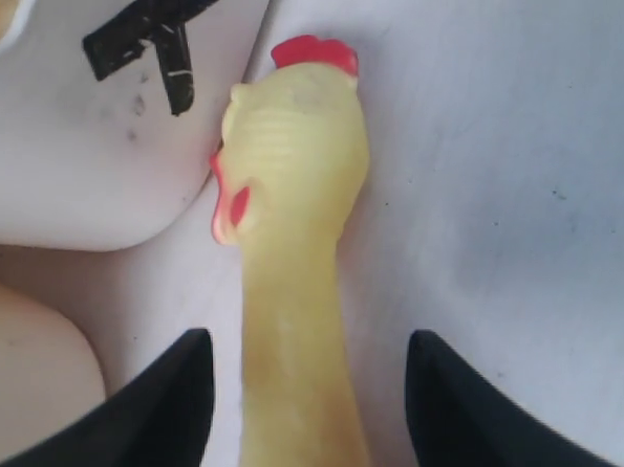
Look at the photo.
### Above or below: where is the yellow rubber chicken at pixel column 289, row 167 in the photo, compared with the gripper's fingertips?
In the photo, the yellow rubber chicken at pixel column 289, row 167 is above the gripper's fingertips.

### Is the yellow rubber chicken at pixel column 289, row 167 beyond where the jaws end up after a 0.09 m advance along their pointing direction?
no

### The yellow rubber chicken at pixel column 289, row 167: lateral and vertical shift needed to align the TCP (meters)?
The alignment correction needed for the yellow rubber chicken at pixel column 289, row 167 in the gripper's own frame is 0.006 m to the left and 0.038 m up.

